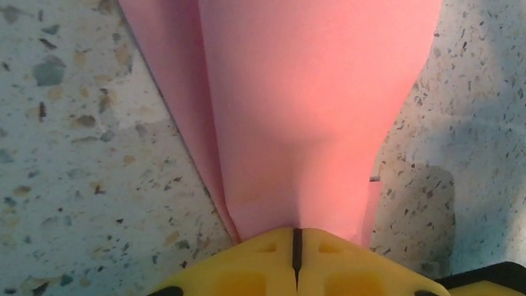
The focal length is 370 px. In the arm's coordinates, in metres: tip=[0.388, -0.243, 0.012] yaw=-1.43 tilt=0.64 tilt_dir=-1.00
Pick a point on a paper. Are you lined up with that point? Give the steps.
Paper: pixel (313, 0)
Going straight down, the gripper lands at: (291, 242)
Gap right in the picture ≈ 0.001 m
Gap up in the picture ≈ 0.059 m
Picture right, in the arm's axes = (cos(yaw), sin(yaw)) = (cos(-1.43), sin(-1.43)) = (0.140, -0.990)
Picture up, in the arm's axes = (-sin(yaw), cos(yaw)) = (0.990, 0.140)
Move = gap right × picture right + gap up × picture up = 0.001 × (0.140, -0.990) + 0.059 × (0.990, 0.140) = (0.059, 0.007) m
Goal = tip + move = (0.388, -0.243) + (0.059, 0.007) = (0.447, -0.236) m
Distance to move = √(0.059² + 0.007²) = 0.059 m
Lined up (within 0.02 m)? 0.059 ≥ 0.02, so no
